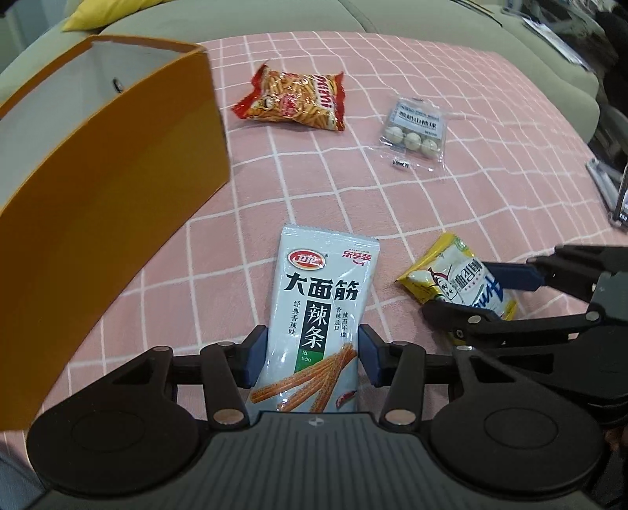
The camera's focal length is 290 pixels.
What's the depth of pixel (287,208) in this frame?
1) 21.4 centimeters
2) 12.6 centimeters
1)
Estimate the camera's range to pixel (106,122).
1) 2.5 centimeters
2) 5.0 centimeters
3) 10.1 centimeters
3)
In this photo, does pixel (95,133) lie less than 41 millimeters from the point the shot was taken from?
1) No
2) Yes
1)
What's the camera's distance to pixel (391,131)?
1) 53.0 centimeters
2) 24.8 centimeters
2)
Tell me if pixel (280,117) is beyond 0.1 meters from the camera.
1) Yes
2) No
1)
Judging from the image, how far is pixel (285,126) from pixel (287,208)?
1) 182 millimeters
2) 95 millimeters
2)
